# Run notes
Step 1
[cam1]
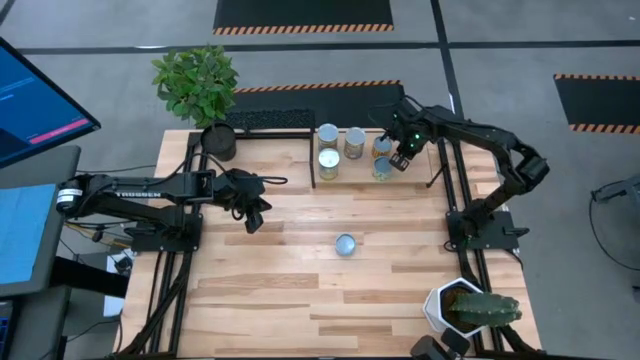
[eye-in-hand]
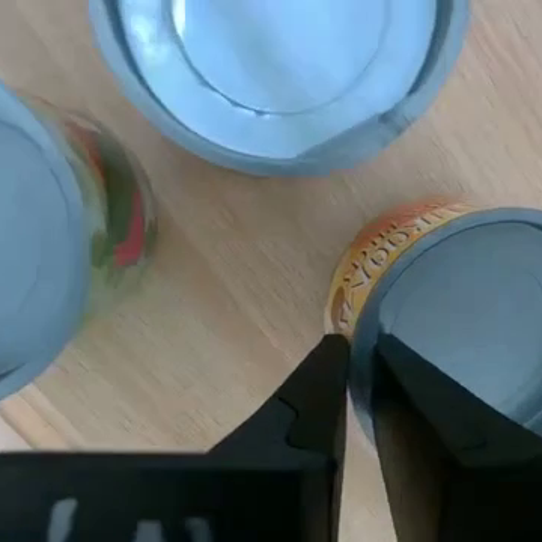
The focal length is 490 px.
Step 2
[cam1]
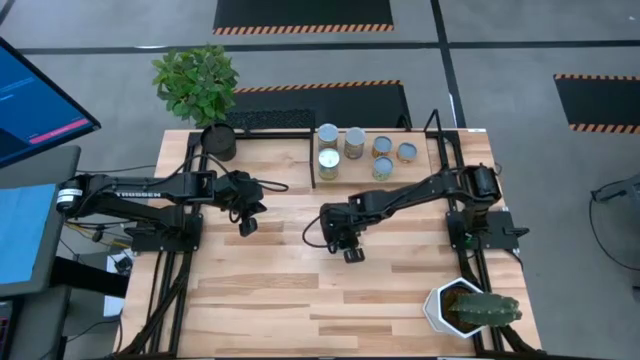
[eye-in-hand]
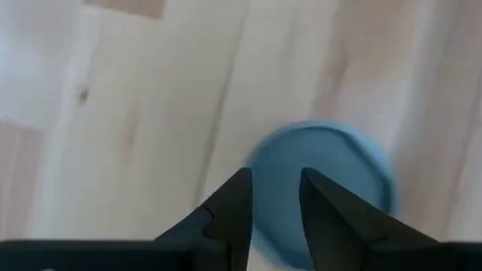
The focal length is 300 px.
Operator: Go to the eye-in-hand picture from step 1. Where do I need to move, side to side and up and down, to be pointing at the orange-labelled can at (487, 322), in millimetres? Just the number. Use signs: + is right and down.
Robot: 32, -3
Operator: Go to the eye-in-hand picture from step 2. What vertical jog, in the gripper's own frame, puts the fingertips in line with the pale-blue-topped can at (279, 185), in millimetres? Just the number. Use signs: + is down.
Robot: 7
